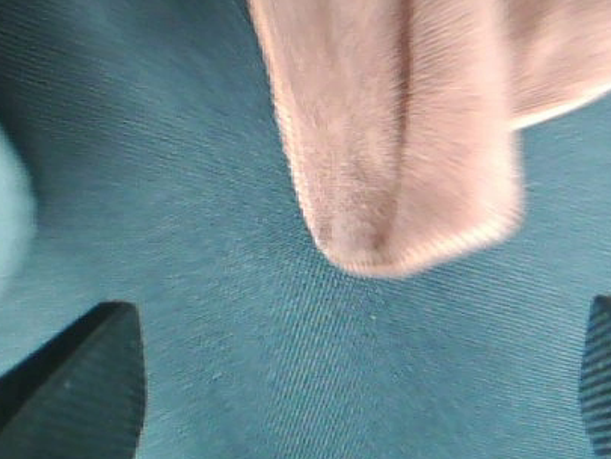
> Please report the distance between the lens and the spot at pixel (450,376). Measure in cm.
I'd say 30.6 centimetres.
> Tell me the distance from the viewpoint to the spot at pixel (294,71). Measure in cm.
It's roughly 25.0 centimetres from the lens.
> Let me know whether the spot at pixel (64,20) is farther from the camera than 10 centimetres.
yes
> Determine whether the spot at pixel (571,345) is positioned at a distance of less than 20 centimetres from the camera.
no
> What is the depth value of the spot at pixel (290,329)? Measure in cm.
About 29.7 centimetres from the camera.
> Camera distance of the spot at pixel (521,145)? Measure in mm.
That's 263 millimetres.
